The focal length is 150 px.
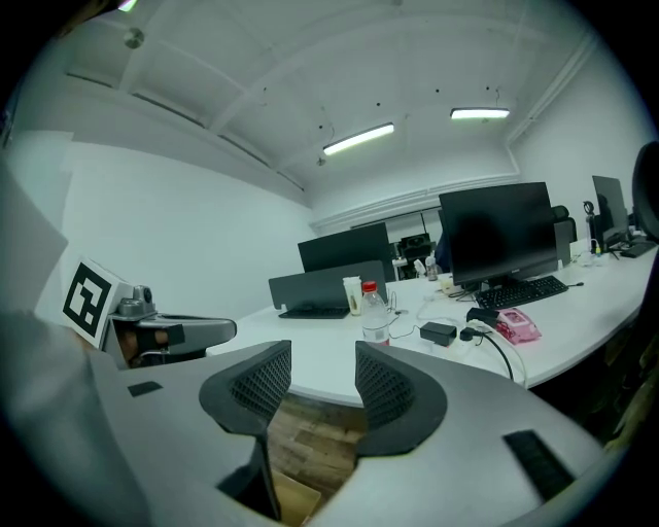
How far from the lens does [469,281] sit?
1.646 ft

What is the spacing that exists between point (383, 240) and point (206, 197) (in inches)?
79.50

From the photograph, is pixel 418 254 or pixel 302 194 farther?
pixel 302 194

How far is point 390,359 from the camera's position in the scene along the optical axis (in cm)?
7.7

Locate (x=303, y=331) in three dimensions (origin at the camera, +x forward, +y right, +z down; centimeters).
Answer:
(69.1, -12.0, 32.0)

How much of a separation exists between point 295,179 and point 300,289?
3406 millimetres

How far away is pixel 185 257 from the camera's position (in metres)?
1.225

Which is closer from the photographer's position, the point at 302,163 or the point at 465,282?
the point at 465,282

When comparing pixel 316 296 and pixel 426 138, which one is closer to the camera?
pixel 316 296

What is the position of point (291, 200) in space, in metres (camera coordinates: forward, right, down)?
(3.194, -0.803, -1.379)

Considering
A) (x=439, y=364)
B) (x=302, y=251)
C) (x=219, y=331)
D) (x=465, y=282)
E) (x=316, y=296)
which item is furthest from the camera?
(x=302, y=251)

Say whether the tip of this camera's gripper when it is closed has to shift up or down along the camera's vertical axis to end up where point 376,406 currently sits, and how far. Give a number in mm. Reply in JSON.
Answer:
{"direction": "down", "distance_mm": 37}

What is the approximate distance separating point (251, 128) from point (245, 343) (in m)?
3.081

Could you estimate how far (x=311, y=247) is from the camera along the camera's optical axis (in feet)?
3.528

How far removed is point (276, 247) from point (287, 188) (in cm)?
154.9

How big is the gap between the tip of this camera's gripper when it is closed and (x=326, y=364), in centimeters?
39.8

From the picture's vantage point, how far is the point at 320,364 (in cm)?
41.9

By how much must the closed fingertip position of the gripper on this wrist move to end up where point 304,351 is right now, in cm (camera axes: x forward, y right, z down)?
(40.7, -8.2, 26.3)

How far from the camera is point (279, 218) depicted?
8.882 ft

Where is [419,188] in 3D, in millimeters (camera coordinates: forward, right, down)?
(2735, 1843, -1525)

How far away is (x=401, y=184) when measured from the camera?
298.1cm

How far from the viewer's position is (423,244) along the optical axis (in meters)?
2.607

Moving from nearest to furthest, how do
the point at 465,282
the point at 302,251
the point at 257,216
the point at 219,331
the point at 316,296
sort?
the point at 219,331 < the point at 465,282 < the point at 316,296 < the point at 302,251 < the point at 257,216

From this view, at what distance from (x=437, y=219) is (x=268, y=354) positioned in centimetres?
408.3

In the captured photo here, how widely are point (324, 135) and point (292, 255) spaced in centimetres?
236.7

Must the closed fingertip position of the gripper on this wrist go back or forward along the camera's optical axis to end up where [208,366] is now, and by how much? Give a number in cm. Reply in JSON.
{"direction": "back", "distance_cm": 4.9}

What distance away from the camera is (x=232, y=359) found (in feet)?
0.227
